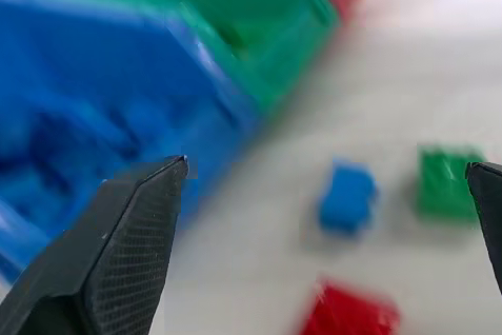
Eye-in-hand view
Query: Which edge of the photo, right or left, is the blue block at (348, 198) nearer to?
Result: right
Query: If a printed copy of the photo were rotated by 180 degrees once, where would the joined blue bin at (101, 114) be, right or left?
Result: right
